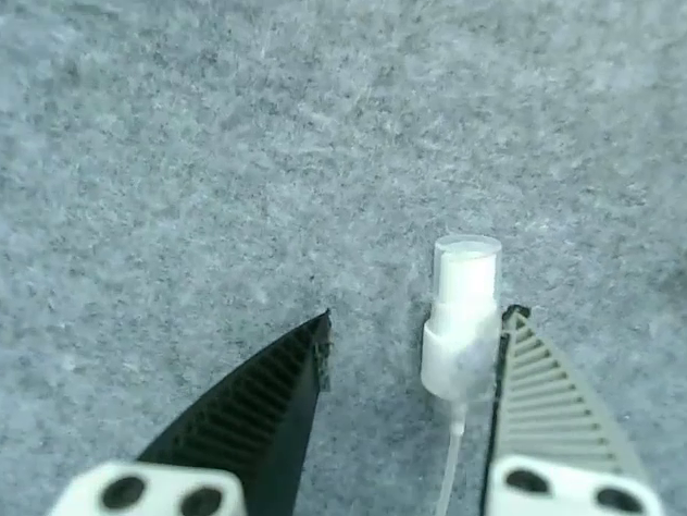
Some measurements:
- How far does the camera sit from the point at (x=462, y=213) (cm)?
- approximately 13.3 centimeters
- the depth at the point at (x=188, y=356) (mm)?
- approximately 148 millimeters
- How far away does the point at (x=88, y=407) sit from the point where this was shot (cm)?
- approximately 15.5 centimeters
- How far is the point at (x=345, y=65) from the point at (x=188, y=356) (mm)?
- approximately 94 millimeters
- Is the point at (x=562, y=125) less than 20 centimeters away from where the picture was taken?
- yes
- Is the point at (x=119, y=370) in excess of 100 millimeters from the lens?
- yes
